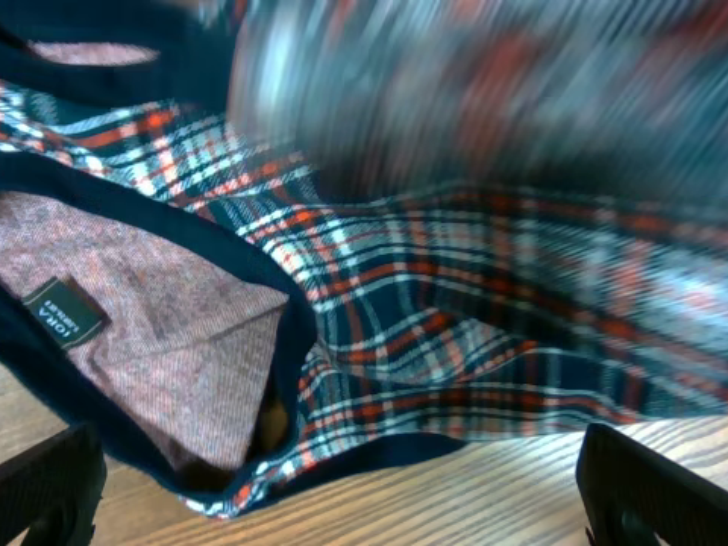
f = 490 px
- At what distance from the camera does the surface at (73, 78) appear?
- Roughly 20.4 centimeters from the viewpoint.
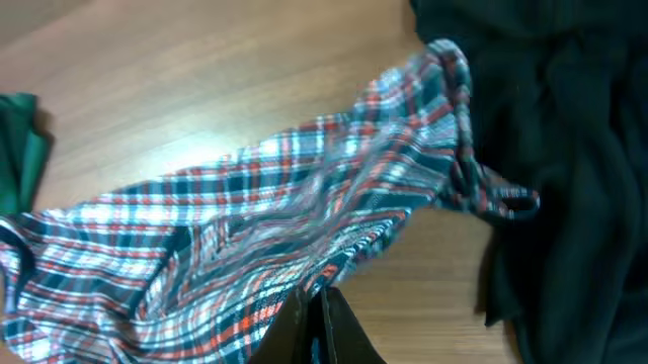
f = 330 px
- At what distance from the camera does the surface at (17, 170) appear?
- Roughly 51.7 centimeters from the viewpoint.
